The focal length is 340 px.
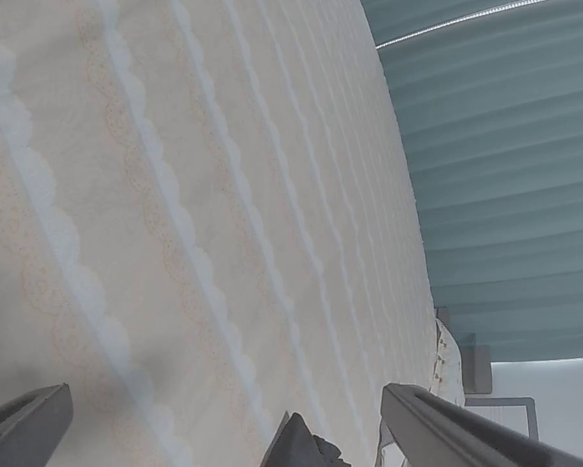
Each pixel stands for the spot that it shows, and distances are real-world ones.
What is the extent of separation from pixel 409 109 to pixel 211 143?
4.817 ft

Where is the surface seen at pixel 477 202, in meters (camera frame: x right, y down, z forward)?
(0.870, -0.139, 1.509)

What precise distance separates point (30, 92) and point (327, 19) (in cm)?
62.0

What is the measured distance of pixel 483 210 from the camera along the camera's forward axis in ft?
4.97

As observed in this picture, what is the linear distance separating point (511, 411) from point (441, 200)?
1026mm

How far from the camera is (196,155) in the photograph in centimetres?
21.8

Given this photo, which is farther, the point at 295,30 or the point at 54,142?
the point at 295,30

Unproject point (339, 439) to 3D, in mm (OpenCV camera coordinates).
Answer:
(67, 252, 384)

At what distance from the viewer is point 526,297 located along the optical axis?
1.57 metres

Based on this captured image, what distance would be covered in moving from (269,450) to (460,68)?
1585 millimetres

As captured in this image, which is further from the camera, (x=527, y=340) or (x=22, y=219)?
(x=527, y=340)

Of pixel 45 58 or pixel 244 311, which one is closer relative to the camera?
pixel 45 58

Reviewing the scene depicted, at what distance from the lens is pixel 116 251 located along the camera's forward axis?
0.15 m

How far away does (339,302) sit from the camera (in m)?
0.42

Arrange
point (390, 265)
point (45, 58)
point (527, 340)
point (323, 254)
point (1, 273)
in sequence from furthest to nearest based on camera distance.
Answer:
point (527, 340), point (390, 265), point (323, 254), point (45, 58), point (1, 273)

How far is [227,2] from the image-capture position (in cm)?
27.7

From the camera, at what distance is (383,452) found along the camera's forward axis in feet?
1.71

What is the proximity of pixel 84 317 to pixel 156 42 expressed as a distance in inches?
7.00

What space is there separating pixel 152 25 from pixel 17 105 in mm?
118

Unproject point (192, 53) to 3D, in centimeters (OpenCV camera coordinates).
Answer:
(-6.9, -13.4, 22.4)

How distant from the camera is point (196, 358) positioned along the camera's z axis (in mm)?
194

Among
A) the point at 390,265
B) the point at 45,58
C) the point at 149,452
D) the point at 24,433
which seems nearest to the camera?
the point at 24,433

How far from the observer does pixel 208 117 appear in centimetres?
23.3
